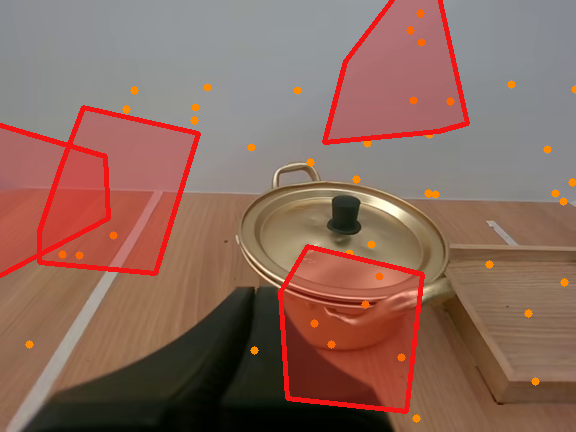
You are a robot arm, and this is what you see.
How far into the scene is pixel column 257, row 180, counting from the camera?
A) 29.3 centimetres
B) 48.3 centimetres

B

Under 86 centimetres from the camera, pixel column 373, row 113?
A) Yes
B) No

A

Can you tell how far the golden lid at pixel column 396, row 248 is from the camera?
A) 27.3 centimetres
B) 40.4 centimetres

A

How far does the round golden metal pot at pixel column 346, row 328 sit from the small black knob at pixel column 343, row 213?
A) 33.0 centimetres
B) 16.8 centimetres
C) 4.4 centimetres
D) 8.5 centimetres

D

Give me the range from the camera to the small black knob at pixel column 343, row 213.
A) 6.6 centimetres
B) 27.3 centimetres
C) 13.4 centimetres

B

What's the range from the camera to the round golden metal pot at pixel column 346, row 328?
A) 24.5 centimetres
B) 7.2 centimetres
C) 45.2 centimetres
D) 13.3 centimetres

A

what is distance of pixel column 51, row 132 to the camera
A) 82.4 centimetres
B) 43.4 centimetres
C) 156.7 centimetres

B

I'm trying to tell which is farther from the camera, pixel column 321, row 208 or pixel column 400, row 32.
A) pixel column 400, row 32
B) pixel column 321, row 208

A

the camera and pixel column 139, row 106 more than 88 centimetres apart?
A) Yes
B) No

B

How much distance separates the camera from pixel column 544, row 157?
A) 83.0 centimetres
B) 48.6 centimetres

B

